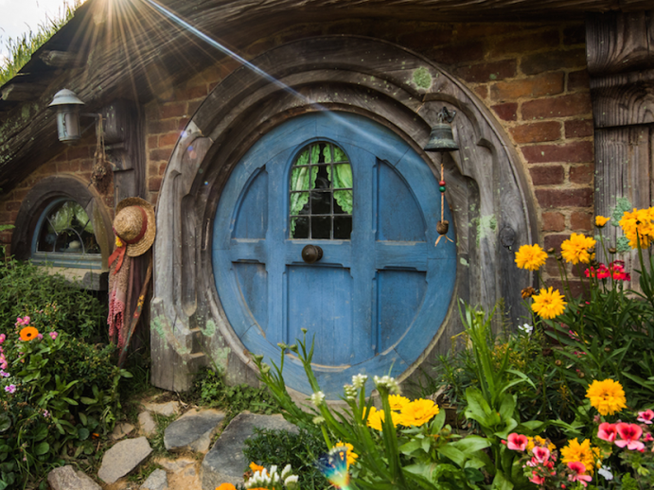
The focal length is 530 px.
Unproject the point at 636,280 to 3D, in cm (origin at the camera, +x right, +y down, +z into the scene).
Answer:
(116, 13, 234)

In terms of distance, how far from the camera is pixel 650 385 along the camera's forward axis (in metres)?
1.75

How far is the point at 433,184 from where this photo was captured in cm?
295

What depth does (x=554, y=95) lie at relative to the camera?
260 centimetres

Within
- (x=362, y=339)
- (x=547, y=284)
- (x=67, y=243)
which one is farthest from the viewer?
(x=67, y=243)

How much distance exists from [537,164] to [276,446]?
5.92 ft

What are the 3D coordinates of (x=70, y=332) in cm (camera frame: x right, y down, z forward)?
(-179, 61, 346)

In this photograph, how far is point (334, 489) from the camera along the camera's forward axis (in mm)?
2306

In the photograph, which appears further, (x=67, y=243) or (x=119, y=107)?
(x=67, y=243)

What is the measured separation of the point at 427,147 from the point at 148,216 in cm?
195

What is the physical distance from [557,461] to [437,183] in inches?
65.1

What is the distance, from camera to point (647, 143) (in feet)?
7.82

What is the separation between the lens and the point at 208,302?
3.54 m

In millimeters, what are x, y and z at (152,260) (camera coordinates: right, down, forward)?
(-1248, 108, 3600)

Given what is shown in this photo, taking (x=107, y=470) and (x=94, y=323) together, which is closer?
(x=107, y=470)

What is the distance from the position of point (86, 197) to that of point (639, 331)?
3696mm

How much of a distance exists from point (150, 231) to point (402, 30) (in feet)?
6.63

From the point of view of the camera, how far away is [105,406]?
3.15 meters

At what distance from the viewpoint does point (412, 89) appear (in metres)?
2.83

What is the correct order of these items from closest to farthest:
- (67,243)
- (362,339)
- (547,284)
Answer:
(547,284) < (362,339) < (67,243)

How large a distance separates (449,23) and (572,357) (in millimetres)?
1772

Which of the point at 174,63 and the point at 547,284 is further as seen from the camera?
the point at 174,63

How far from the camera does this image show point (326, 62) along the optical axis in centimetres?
301
